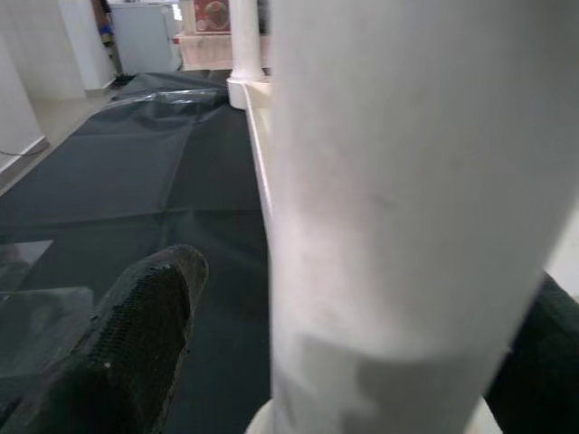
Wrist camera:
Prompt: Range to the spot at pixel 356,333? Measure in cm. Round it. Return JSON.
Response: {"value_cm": 7}

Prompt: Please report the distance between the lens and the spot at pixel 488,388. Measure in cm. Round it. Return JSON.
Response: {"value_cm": 7}

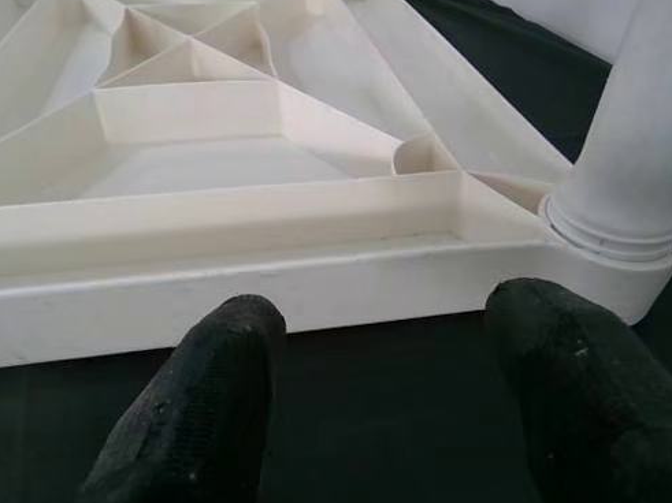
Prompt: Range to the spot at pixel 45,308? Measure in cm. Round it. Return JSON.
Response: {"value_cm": 17}

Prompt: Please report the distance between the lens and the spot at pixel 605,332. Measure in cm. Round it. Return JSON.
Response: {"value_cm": 7}

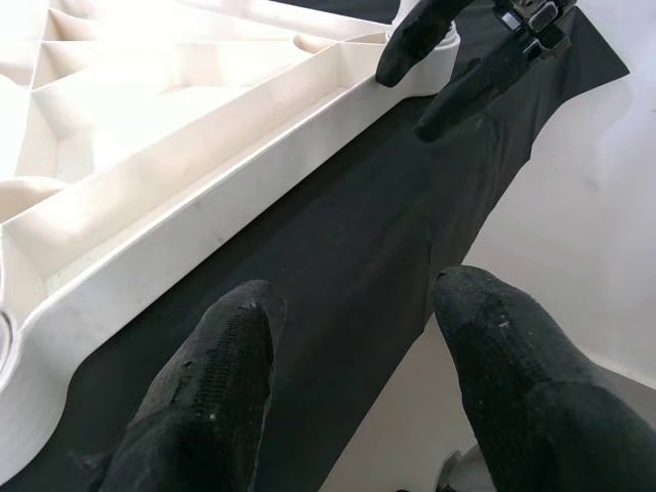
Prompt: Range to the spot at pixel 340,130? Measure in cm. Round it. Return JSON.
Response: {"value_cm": 24}

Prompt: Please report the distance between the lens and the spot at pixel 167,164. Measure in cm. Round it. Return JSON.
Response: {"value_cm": 19}

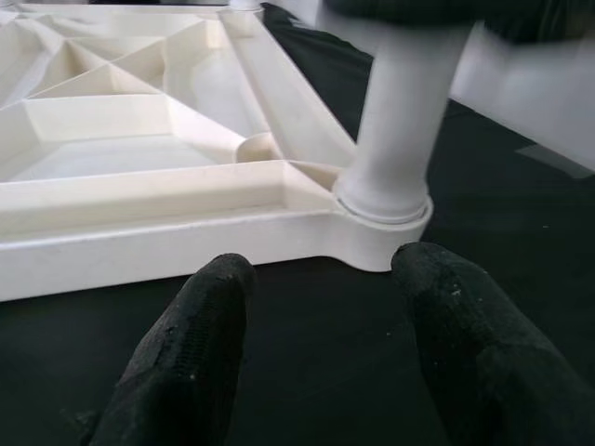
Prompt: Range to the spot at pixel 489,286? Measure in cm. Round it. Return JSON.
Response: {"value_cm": 7}

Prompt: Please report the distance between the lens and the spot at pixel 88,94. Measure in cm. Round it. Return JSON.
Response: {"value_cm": 29}

